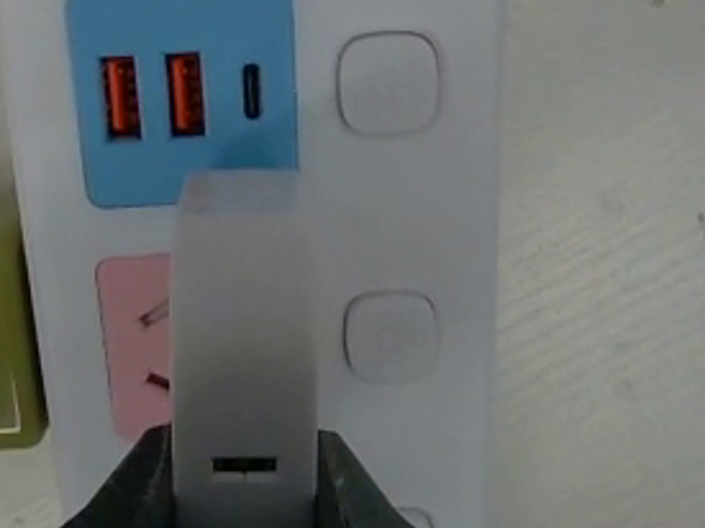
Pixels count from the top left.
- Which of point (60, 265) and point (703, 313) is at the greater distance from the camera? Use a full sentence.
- Of point (60, 265) and point (703, 313), the one with the larger depth is point (703, 313).
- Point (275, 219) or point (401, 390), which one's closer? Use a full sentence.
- Of point (401, 390) and point (275, 219), the camera is closer to point (275, 219).
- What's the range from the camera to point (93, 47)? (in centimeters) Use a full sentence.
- The camera sees point (93, 47) at a depth of 15.1 cm.
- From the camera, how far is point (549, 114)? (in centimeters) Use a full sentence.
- From the look of it, point (549, 114) is 21.0 cm from the camera.
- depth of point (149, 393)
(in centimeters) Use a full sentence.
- Point (149, 393) sits 16.8 cm from the camera.
